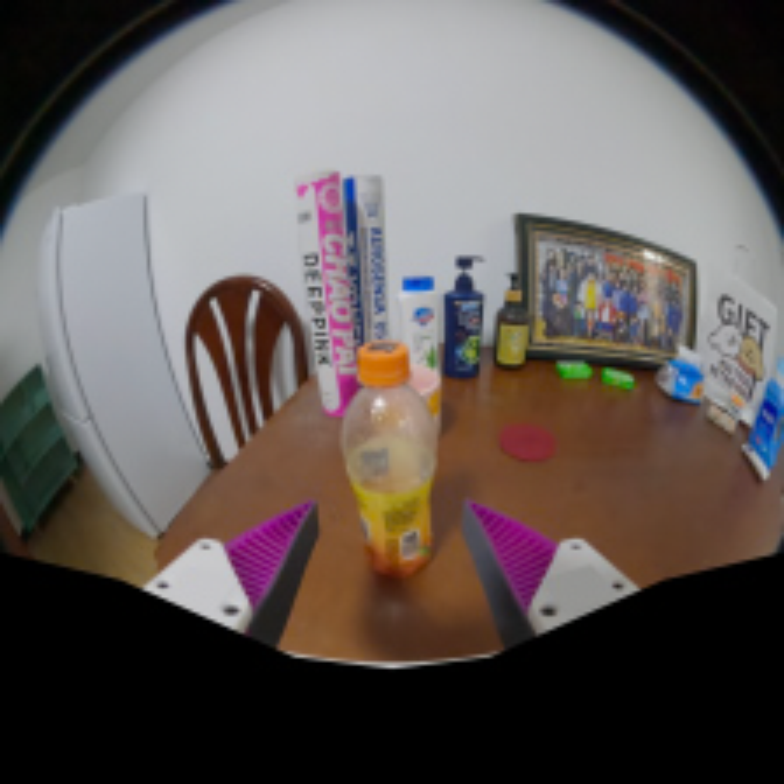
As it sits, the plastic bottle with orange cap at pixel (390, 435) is 21.1cm tall.
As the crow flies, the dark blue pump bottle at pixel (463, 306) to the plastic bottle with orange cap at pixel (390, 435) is 43.3cm.
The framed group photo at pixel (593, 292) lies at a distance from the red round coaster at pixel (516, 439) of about 47.4cm.
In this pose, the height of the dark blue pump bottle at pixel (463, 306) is 17.3cm.
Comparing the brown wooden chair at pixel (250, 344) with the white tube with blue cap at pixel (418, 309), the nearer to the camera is the white tube with blue cap.
